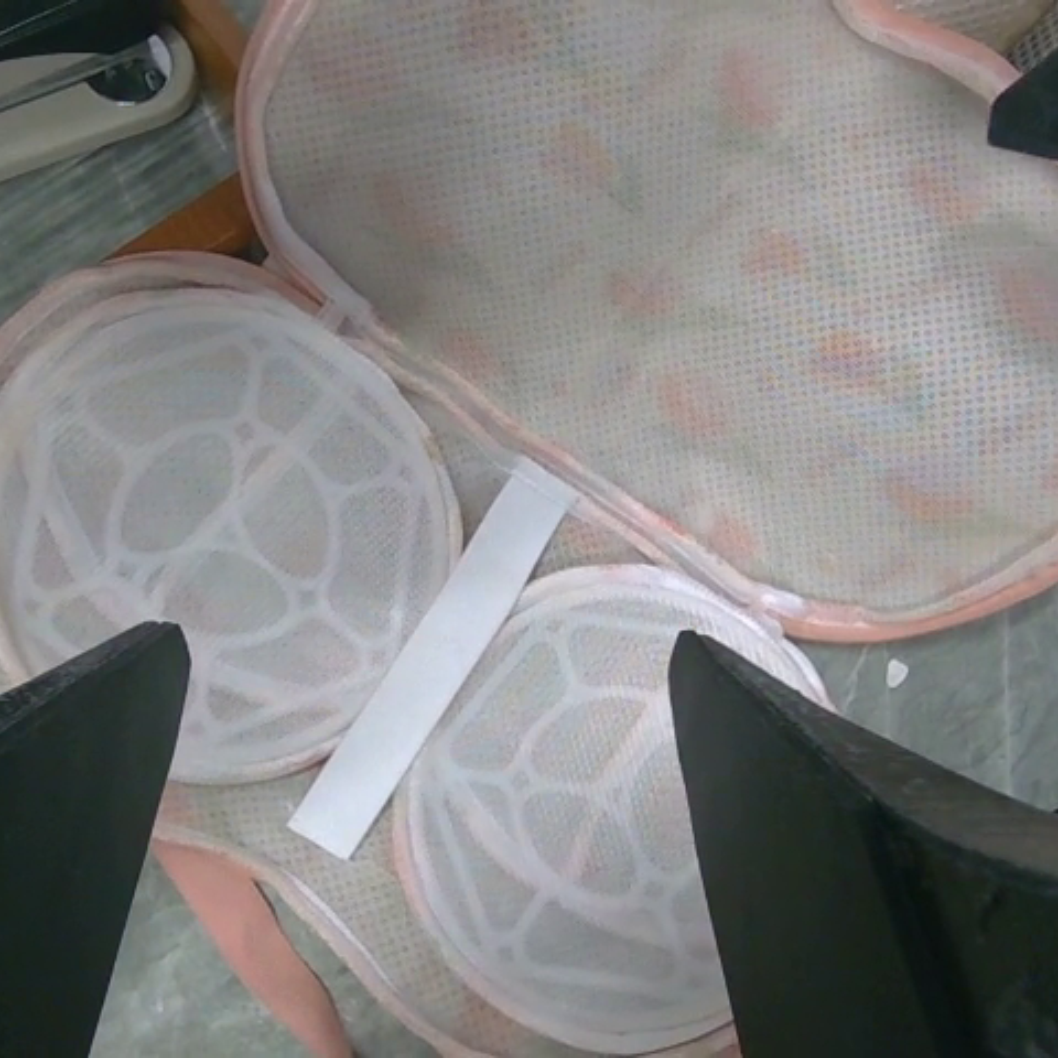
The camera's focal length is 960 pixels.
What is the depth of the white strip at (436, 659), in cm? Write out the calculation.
Physical size ≈ 14.2 cm
Edges: (318, 843), (554, 476)
Size in pixels = √((554 − 318)² + (843 − 476)²) = 436 px
Depth = focal length × physical size / size in pixels = 960 × 14.2 / 436 = 31.3 cm
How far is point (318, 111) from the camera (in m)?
0.282
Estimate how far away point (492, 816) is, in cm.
31.5
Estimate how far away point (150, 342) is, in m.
0.287
